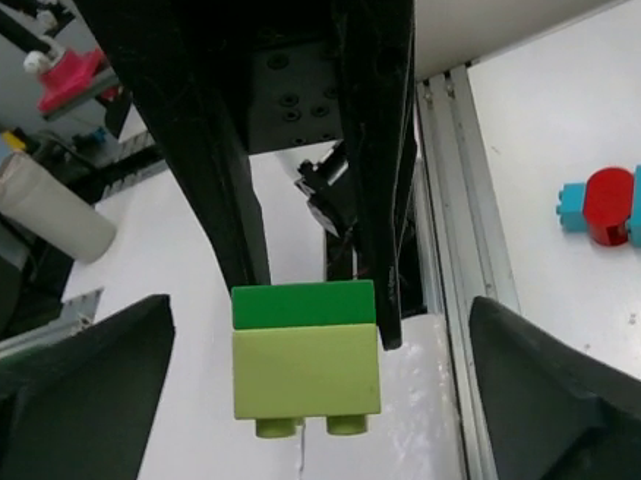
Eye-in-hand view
**Question:** How far is the point at (28, 138) from where the picture was taken (millimetres)?
**Answer:** 2624

**Question:** I need to know if the yellow-green brick at (306, 378) is closer than 72mm to the camera. (yes/no)
**Answer:** no

**Question:** Given the point at (87, 319) and the metal rail at (444, 180), return the one closer to the camera.
**Answer:** metal rail at (444, 180)

**Question:** Which is farther from the spot the photo was taken from, the point at (138, 73) or the point at (316, 132)?
**Answer:** point at (316, 132)

